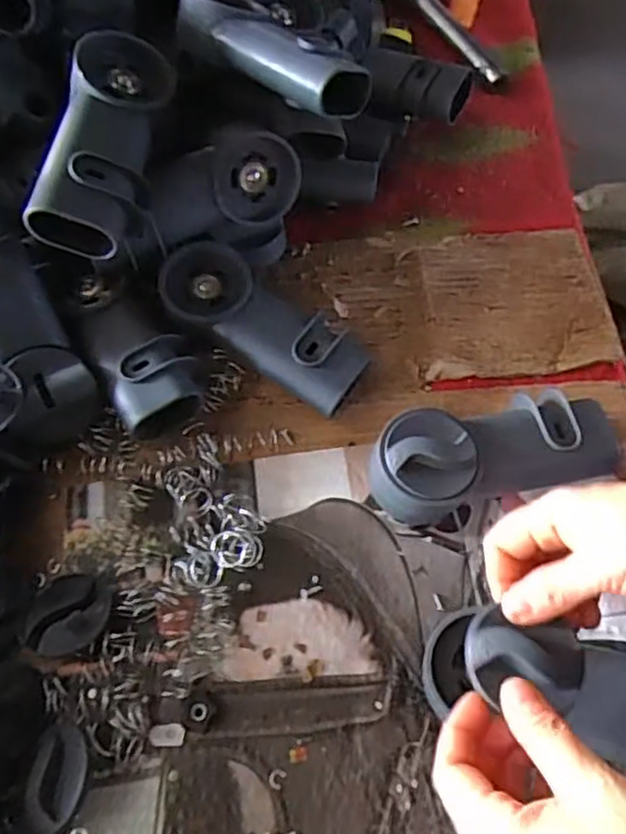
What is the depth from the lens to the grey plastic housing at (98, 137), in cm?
43.7
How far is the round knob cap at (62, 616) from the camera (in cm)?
42.2
